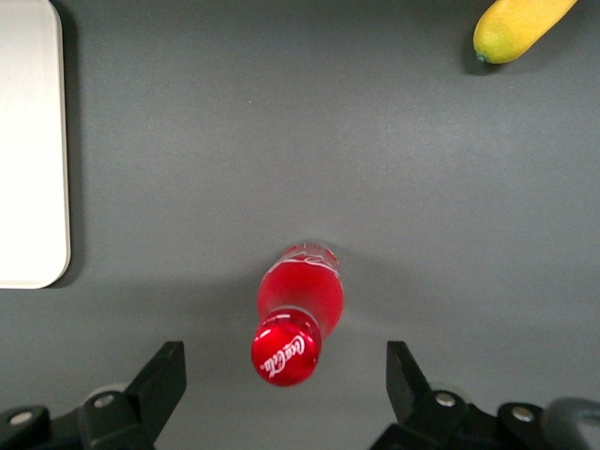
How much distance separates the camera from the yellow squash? About 26.5 cm.
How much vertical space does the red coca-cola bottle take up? About 18.9 cm.
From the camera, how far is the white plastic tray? About 33.2 cm.
